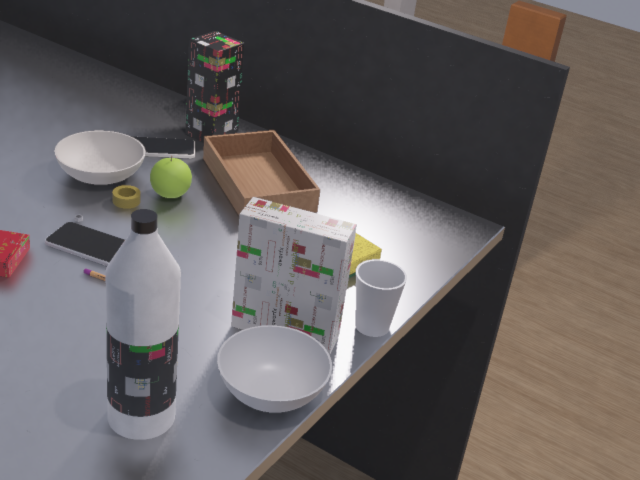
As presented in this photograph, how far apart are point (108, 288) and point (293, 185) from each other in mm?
736

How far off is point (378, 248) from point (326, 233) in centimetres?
31.2

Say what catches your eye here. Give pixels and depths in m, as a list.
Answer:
- bowl (274, 367): 1.351 m
- bottle (142, 332): 1.121 m

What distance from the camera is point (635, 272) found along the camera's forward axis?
3336mm

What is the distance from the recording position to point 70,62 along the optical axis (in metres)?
2.165

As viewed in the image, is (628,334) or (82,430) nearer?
(82,430)

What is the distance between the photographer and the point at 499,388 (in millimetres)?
2731

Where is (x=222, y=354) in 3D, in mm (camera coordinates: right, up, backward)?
(-133, -157, -1298)

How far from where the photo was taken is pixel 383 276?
1458 millimetres

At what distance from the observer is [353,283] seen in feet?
5.117

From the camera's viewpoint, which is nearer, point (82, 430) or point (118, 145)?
point (82, 430)

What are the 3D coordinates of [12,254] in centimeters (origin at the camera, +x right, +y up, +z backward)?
(-47.8, -2.3, -147.4)

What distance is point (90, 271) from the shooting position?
1.493 m

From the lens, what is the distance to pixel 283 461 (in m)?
2.400

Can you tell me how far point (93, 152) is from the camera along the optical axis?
179.7cm

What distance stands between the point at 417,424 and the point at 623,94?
3.020 metres

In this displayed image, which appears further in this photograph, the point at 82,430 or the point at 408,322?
the point at 408,322

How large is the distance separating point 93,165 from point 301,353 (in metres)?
0.659
